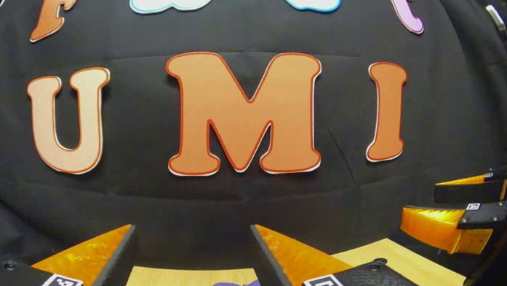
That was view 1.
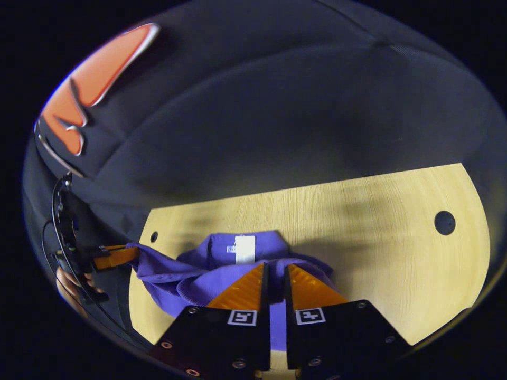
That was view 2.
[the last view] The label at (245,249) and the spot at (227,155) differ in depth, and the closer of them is the spot at (227,155).
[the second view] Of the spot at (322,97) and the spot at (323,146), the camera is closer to the spot at (322,97).
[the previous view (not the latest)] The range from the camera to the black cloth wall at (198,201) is 0.594 metres.
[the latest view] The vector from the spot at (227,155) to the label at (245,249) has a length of 0.224 metres.
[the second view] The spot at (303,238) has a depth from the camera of 0.314 metres.
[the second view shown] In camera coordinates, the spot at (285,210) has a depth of 0.375 metres.
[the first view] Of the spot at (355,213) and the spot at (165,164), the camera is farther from the spot at (355,213).
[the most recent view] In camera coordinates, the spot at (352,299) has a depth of 0.191 metres.
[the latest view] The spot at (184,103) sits 0.145 metres from the camera.
